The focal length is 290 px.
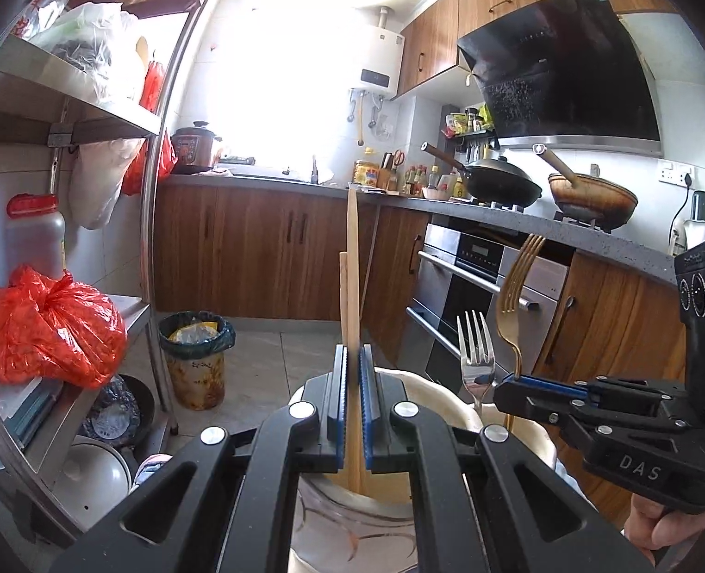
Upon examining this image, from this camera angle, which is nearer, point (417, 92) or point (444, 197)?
point (444, 197)

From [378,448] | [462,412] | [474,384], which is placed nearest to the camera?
[378,448]

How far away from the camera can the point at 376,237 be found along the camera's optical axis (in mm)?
1443

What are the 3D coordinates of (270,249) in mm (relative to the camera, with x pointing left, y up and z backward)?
(396, 177, -1328)

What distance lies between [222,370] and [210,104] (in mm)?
1535

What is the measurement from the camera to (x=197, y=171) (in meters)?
1.194

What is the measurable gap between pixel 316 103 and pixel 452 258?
4.854 feet

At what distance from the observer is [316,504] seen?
7.8cm

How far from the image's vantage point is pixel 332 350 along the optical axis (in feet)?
4.649

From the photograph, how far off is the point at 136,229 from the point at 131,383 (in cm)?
80.7

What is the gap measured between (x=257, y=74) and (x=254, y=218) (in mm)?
1146

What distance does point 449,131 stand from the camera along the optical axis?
57.27 inches

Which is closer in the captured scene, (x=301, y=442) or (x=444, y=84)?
(x=301, y=442)

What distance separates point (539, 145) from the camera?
477 millimetres

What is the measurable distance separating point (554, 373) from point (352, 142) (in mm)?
1790

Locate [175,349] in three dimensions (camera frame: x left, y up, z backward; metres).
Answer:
(0.531, -0.190, -0.724)

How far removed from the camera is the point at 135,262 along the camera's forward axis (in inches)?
42.73

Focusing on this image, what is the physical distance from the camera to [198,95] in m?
1.270

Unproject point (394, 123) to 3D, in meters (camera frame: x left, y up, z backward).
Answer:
(-0.300, 1.157, -1.774)

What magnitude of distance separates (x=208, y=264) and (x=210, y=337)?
1.705 feet

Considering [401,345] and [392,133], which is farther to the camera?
[392,133]

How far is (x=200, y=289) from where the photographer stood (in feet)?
4.205

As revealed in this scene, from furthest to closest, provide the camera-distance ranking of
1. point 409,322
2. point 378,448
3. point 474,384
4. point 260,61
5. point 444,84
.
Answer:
point 260,61 → point 444,84 → point 409,322 → point 474,384 → point 378,448
